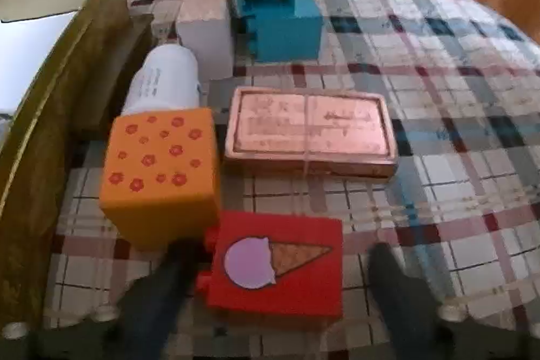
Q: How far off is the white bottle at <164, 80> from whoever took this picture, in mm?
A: 134
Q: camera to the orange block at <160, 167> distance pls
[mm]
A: 102
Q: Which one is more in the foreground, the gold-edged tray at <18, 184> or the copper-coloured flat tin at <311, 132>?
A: gold-edged tray
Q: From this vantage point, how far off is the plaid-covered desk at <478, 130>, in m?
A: 0.166
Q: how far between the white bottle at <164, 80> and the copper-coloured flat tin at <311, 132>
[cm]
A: 6.7
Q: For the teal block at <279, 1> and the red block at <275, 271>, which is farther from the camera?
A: teal block
